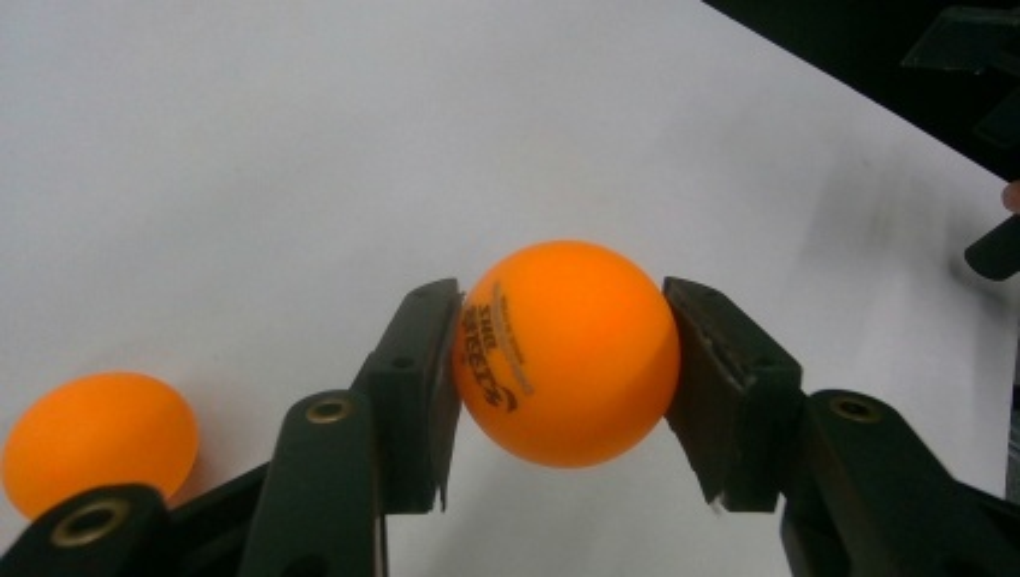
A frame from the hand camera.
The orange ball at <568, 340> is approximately 3.4 cm in width.
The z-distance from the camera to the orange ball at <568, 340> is 7.1 cm.
